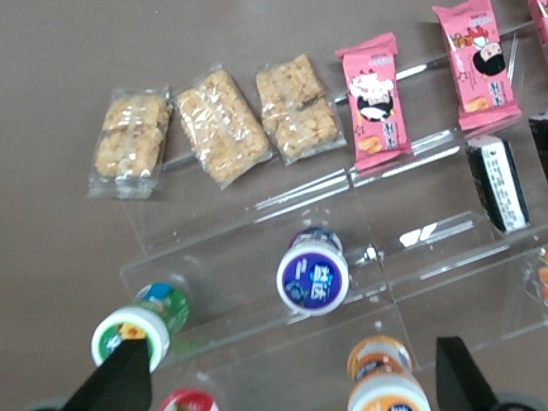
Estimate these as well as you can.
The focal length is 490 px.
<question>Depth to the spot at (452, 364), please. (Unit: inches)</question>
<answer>4.6</answer>
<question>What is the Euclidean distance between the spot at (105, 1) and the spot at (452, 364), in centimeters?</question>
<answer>53.5</answer>
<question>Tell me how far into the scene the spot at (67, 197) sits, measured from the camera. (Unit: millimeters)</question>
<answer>566</answer>
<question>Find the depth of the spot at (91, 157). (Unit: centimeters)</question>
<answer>55.5</answer>
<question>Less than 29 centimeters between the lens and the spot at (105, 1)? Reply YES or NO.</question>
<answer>NO</answer>
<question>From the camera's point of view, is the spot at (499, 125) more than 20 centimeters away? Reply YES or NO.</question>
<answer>YES</answer>
